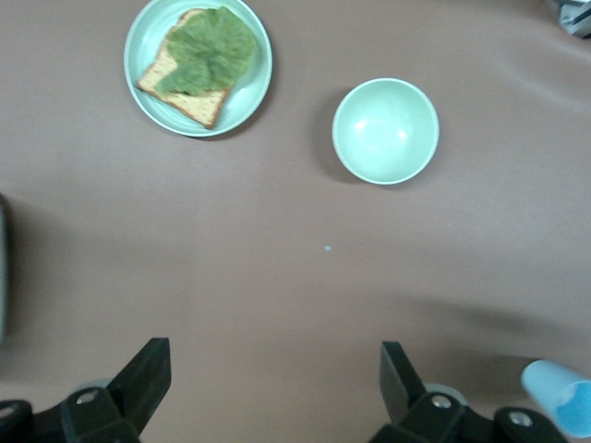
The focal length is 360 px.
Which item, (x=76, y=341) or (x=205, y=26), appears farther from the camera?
(x=76, y=341)

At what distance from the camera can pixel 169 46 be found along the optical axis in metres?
0.468

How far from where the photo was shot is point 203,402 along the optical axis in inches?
21.42

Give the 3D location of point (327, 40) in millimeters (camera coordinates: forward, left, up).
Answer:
(497, -40, 259)

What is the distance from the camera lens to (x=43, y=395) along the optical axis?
1.783 ft

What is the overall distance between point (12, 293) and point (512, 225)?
0.746m

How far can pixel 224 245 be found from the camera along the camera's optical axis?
0.523 meters

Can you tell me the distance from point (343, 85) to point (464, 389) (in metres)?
0.488

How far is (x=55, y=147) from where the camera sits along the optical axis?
0.511 m

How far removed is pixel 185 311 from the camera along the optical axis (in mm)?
532

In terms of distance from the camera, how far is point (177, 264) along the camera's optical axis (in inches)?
20.71

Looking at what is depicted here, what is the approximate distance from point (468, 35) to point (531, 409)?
563mm

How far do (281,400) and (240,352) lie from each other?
0.097 metres

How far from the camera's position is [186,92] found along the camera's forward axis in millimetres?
477

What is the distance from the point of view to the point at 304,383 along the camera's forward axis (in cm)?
54.1

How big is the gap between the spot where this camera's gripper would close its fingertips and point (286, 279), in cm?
36.3

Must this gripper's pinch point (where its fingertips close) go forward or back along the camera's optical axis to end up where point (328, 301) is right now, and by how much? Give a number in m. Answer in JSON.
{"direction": "forward", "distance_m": 0.366}

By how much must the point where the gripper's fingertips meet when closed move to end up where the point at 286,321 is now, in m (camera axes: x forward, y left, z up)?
(0.369, 0.007, -0.081)

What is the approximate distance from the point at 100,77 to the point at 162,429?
0.532 metres

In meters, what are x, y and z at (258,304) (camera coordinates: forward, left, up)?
(0.531, 0.060, -0.117)

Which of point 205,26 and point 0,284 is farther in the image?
point 0,284

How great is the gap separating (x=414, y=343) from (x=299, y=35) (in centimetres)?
47.7

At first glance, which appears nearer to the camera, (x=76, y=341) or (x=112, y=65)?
(x=112, y=65)

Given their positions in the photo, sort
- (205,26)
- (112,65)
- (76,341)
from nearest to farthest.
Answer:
(205,26) < (112,65) < (76,341)

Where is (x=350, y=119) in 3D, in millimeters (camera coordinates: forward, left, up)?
(484, -70, 144)

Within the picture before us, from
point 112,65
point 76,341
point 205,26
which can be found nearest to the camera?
point 205,26

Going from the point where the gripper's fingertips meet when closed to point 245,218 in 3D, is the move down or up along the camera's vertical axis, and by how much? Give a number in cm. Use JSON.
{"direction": "up", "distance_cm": 7.3}
